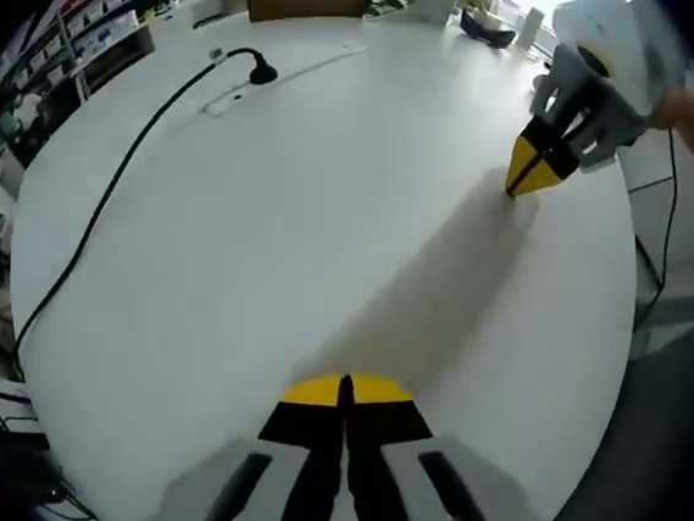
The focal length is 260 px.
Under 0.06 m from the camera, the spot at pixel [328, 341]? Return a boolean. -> false
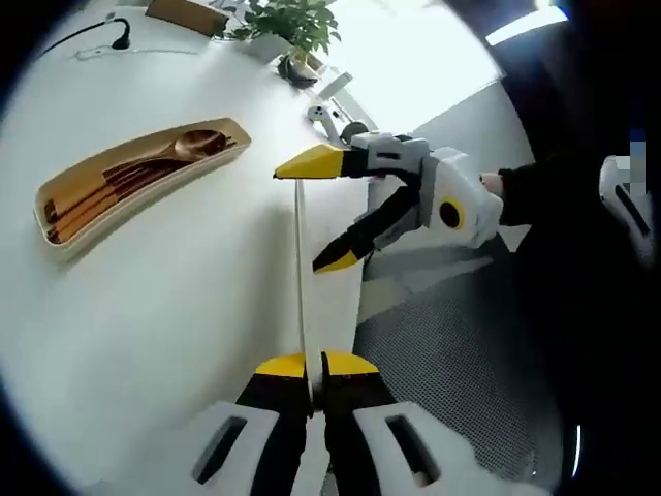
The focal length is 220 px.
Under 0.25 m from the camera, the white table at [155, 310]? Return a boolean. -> true
